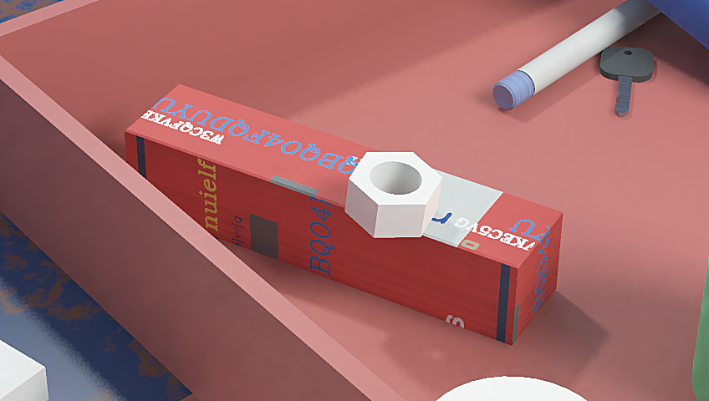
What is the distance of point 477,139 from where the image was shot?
2.985 ft

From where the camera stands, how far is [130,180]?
0.760m

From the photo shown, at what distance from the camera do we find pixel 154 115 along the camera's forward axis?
2.790 ft

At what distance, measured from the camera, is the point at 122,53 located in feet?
2.912

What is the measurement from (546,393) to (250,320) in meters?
0.116

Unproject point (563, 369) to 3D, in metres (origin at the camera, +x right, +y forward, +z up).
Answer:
(0.081, 0.785, -0.066)

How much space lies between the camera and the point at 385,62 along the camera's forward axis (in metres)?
0.960

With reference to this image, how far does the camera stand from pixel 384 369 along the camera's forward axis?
30.87 inches

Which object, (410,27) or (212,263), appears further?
(410,27)

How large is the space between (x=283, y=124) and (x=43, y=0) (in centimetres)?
21.6

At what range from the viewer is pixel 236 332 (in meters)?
0.727

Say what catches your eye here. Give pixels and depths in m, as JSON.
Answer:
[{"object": "key", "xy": [625, 72], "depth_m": 0.949}, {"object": "box", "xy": [308, 226], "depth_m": 0.818}]

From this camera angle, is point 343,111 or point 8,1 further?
point 8,1

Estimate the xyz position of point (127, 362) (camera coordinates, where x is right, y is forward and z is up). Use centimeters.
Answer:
(-8.9, 79.2, -6.3)

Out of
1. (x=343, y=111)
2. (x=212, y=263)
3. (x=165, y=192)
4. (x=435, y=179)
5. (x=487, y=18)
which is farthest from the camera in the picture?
(x=487, y=18)

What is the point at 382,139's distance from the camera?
909mm

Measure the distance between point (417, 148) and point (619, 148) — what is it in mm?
90

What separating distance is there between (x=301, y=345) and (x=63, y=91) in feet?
0.777
